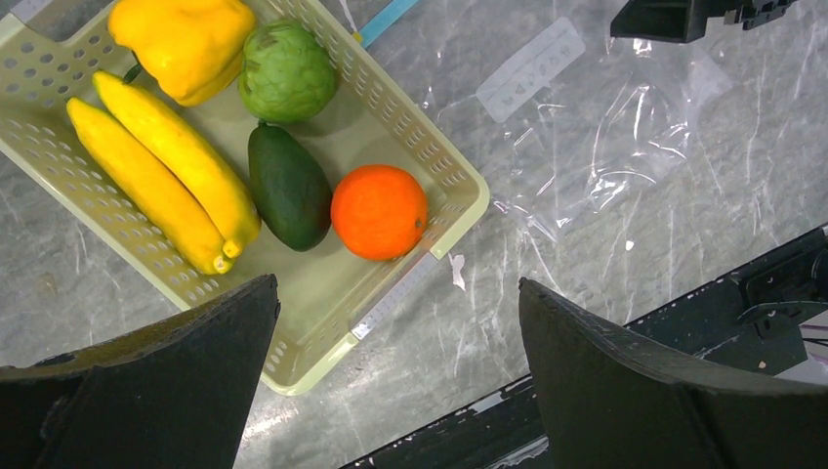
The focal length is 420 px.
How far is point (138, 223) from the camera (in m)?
0.310
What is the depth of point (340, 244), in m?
0.371
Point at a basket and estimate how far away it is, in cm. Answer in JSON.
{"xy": [340, 290], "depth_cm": 37.2}
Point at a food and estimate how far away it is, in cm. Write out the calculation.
Pixel: (288, 73)
Endpoints: (240, 91), (327, 55)
Size in the image = √((327 − 240)² + (91 − 55)²) = 94 px
Real size ≈ 6.9 cm
Distance = focal length × real size / size in the image = 420 × 6.9 / 94 = 30.8 cm
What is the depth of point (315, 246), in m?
0.367
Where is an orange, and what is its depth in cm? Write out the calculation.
Pixel: (381, 202)
Endpoints: (331, 212), (427, 212)
Size in the image = 427 − 331 = 96 px
Real size ≈ 7.2 cm
Distance = focal length × real size / size in the image = 420 × 7.2 / 96 = 31.5 cm
